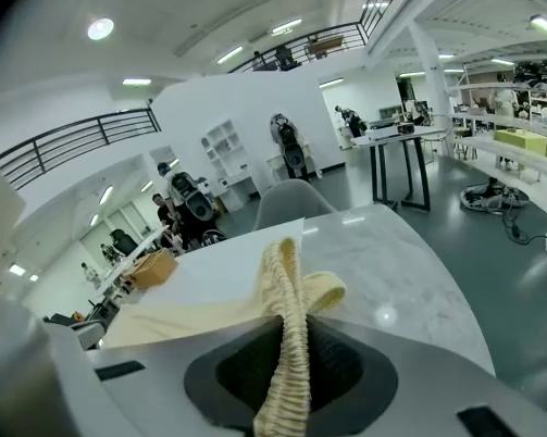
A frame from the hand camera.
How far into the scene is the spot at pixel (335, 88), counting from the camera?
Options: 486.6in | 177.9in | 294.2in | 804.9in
177.9in
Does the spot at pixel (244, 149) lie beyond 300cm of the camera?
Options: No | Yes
Yes
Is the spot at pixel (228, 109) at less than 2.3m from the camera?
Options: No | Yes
No
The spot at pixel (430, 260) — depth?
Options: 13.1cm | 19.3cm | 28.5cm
19.3cm
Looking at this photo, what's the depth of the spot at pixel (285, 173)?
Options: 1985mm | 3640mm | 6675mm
3640mm
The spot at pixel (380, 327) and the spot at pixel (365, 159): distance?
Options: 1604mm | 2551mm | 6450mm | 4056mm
4056mm
